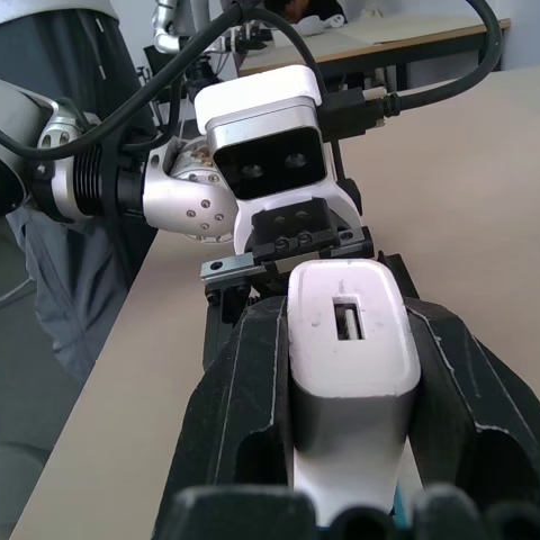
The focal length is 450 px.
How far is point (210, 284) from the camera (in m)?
0.183
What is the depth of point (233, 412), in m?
0.060
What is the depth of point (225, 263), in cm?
18.6
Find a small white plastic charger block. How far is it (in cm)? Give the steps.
Position in the image: (240, 95)
Opposite edges: (196, 112), (316, 82)
Size in the image = sqrt((316 - 196)**2 + (112 - 82)**2) = 124 px
Actual size ~ 4.5 cm
Depth = focal length * actual size / size in the image = 450 * 4.5 / 124 = 16.3 cm
